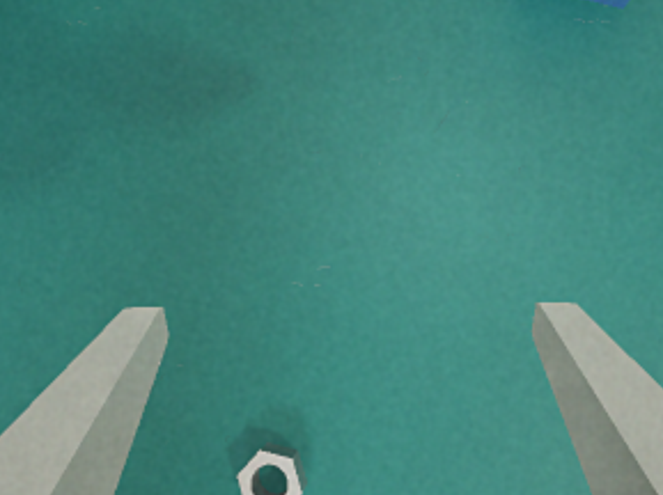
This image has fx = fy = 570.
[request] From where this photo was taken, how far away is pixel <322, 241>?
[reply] 0.275m.
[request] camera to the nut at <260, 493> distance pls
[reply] 0.264m.
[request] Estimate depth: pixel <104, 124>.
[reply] 0.294m.
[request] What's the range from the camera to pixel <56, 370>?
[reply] 0.289m.
